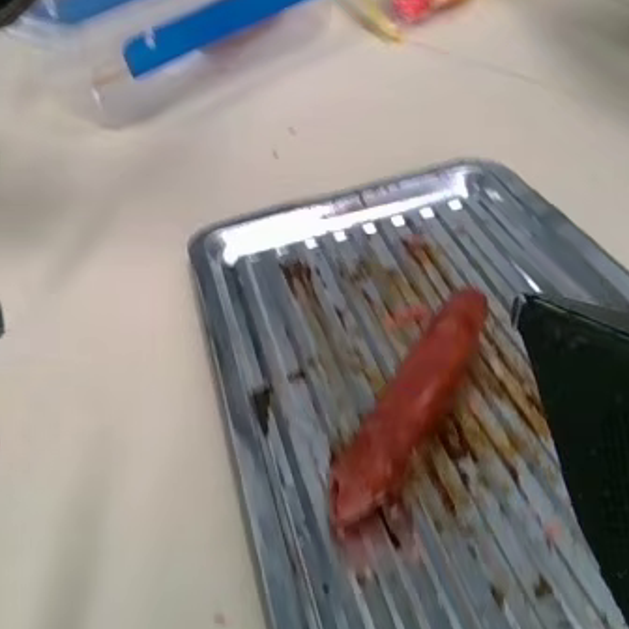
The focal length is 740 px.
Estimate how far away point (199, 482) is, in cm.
23.1
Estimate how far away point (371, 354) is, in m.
0.257
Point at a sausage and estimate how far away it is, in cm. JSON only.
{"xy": [409, 405], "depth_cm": 21.9}
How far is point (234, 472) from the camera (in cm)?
23.2
